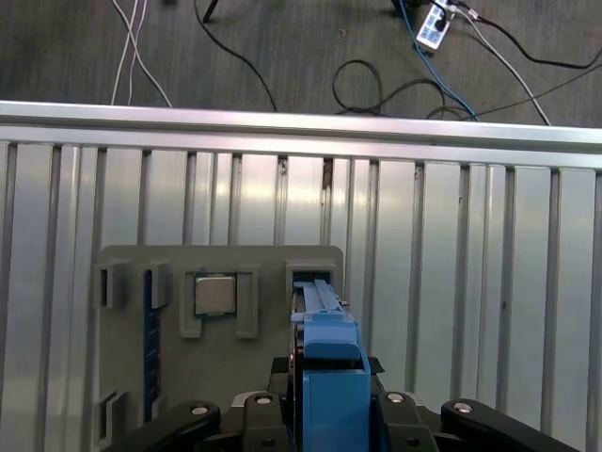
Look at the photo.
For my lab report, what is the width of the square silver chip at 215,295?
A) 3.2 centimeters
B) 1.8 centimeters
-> A)
